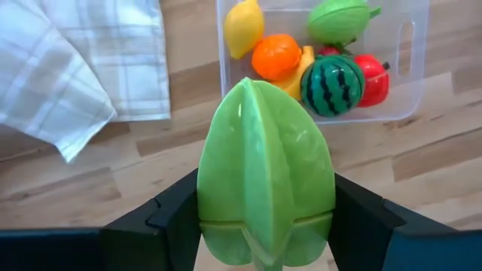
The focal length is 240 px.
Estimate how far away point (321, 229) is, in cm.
8.7
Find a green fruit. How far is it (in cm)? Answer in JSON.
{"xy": [266, 174], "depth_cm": 7.4}
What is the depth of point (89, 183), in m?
0.301
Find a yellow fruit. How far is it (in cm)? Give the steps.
Position in the image: (245, 18)
Edges: (224, 29), (263, 29)
Apparent size = 263 - 224 = 39 px
Real size ~ 4.2 cm
Distance = focal length * real size / apparent size = 240 * 4.2 / 39 = 25.8 cm
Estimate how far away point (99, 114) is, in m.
0.265
